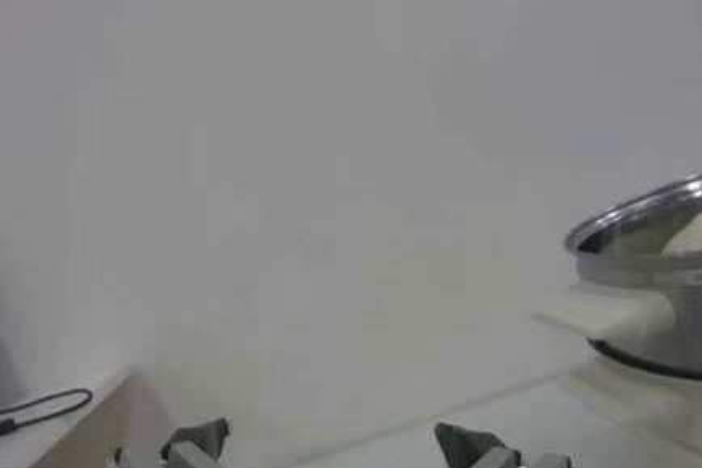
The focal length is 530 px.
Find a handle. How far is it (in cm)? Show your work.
Position in the image: (610, 313)
Edge pixels: (543, 304), (675, 322)
Span in the image = sqrt((675 - 543)^2 + (322 - 304)^2) = 133 px
True span: about 8.3 cm
Distance from the camera = focal length * true span / span in the image = 530 * 8.3 / 133 = 33.1 cm
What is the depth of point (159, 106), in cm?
65.0
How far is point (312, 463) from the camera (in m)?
0.691
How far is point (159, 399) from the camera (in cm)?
71.4
